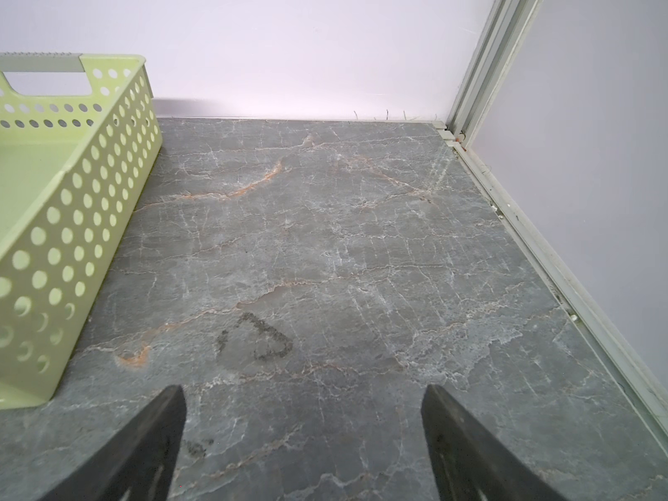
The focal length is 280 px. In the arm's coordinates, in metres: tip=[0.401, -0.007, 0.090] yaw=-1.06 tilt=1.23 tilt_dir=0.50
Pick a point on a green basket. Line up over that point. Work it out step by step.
Green basket: at (24, 173)
Going straight down, the gripper lands at: (297, 449)
Error right in the image ~ -0.276 m
Error up in the image ~ 0.215 m
Image right, in the arm's axes = (cos(yaw), sin(yaw)) = (cos(-1.06), sin(-1.06)) = (0.489, -0.872)
Image up, in the arm's axes = (-sin(yaw), cos(yaw)) = (0.872, 0.489)
Move = error right * image right + error up * image up = -0.276 * (0.489, -0.872) + 0.215 * (0.872, 0.489) = (0.053, 0.346) m
Target = tip + move = (0.401, -0.007) + (0.053, 0.346) = (0.454, 0.339) m
Length of the move = sqrt(0.053**2 + 0.346**2) = 0.350 m
Lined up already (within 0.02 m)? 0.350 >= 0.02, so no
